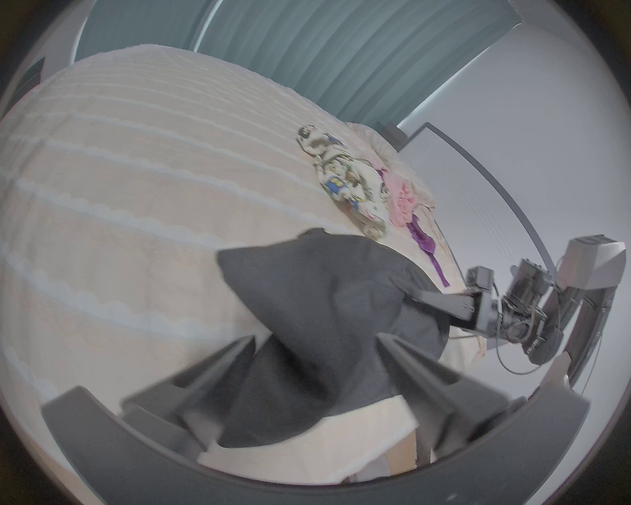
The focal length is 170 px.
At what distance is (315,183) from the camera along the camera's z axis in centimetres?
29.7

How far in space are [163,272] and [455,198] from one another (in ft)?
3.866

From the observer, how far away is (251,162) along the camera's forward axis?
0.746ft

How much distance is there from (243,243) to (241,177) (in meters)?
0.101

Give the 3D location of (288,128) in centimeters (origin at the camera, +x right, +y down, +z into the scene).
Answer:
(-6.7, -31.7, 37.6)

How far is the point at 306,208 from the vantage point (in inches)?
9.65

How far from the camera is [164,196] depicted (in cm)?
12.9

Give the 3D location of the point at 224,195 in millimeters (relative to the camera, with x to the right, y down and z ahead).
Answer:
(-101, -64, 173)

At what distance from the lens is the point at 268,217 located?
7.72 inches

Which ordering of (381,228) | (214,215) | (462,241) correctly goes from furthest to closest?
(462,241)
(381,228)
(214,215)

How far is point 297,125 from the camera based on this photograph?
0.430 m

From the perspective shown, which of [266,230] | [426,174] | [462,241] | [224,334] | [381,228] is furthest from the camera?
[426,174]

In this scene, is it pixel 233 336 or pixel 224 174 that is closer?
pixel 233 336

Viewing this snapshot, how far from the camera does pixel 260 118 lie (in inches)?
12.77

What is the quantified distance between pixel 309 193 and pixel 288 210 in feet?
0.230

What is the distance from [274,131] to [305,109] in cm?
46.7

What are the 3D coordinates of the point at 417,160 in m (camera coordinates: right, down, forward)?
(0.738, -0.654, 1.015)

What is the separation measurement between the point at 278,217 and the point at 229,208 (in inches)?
2.35

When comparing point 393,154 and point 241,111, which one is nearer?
point 241,111

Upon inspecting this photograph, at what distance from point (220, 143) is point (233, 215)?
0.465ft

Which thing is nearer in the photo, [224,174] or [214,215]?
[214,215]

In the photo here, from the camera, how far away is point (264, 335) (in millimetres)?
129

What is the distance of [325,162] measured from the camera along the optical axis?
32.7cm
